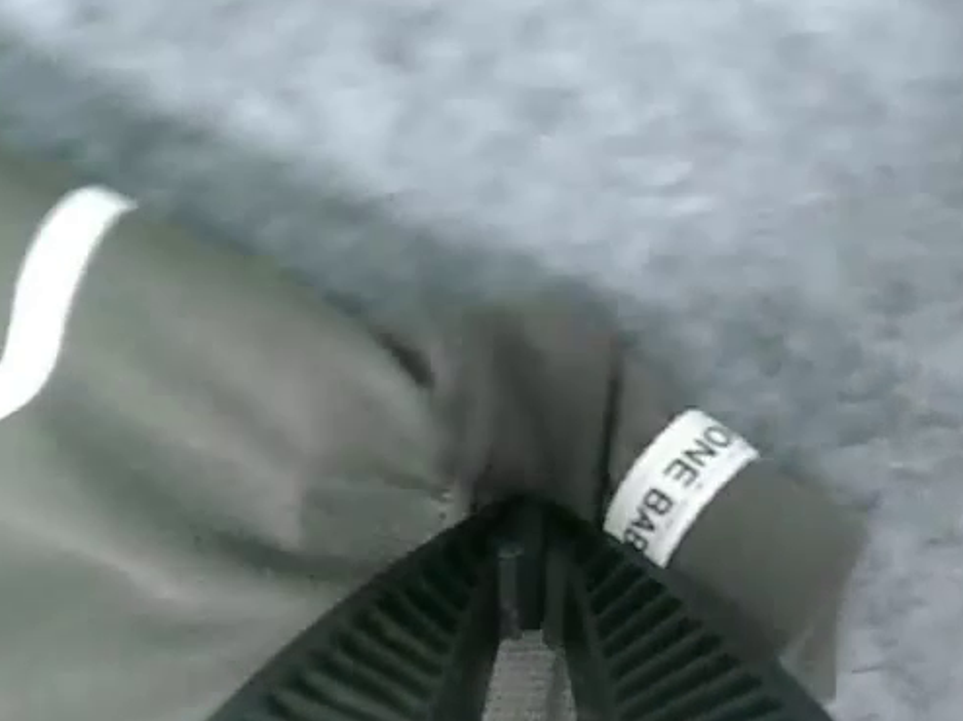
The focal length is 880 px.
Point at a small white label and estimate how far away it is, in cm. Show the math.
Position in the image: (673, 482)
Opposite edges: (639, 454), (703, 508)
Span in pixels = √((703 − 639)² + (508 − 454)²) = 84 px
Real span ≈ 1.1 cm
Distance from the camera = focal length × real span / span in pixels = 880 × 1.1 / 84 = 11.5 cm
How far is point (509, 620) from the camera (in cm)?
11.8
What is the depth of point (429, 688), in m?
0.09
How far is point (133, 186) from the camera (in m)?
0.11
